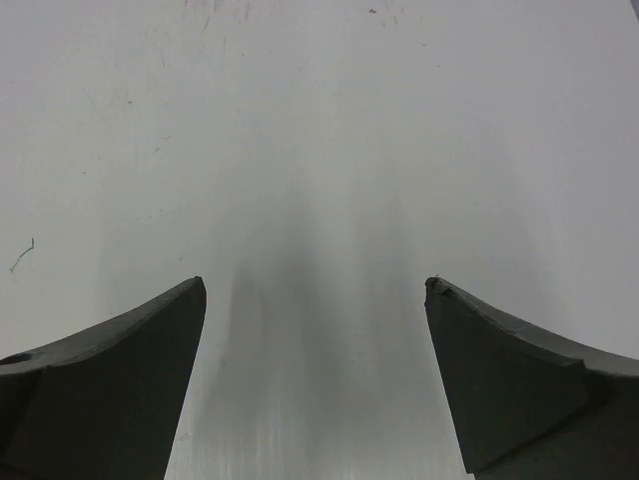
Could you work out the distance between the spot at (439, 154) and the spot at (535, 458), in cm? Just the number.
17
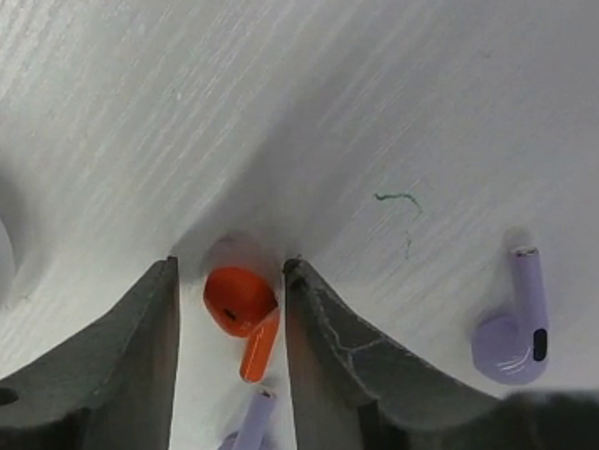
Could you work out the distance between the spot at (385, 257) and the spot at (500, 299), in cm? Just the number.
3
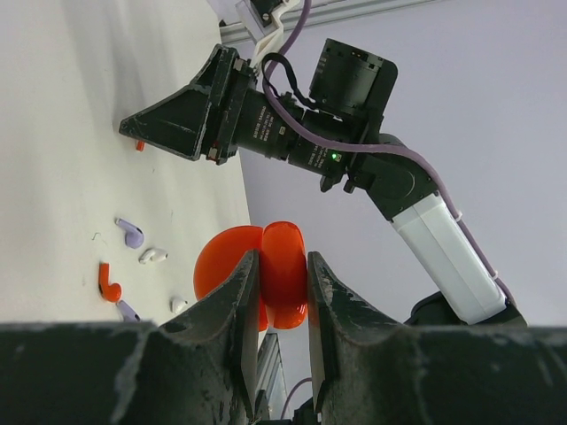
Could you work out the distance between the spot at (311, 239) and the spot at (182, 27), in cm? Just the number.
51
